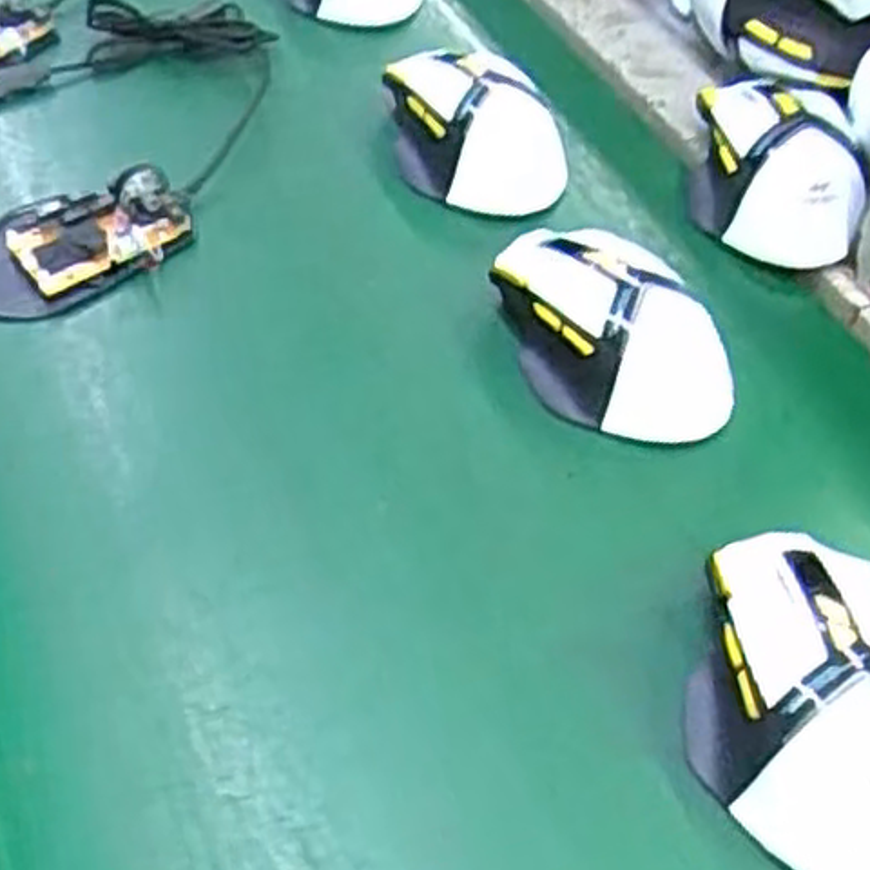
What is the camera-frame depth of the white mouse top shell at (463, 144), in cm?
60.4
